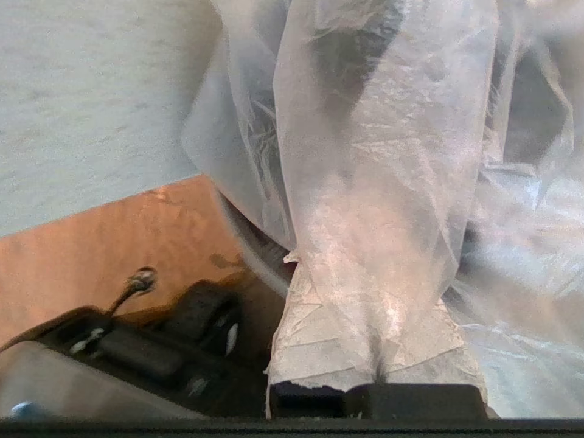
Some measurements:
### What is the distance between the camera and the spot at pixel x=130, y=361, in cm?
Maybe 43.1 cm.

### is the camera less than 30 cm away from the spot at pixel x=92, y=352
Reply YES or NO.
NO

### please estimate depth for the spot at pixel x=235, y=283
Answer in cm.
It's 63.6 cm away.

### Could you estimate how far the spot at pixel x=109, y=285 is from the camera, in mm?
That's 746 mm.

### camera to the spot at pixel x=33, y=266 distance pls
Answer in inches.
Maybe 31.6 in.

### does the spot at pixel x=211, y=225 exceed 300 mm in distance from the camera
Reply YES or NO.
YES

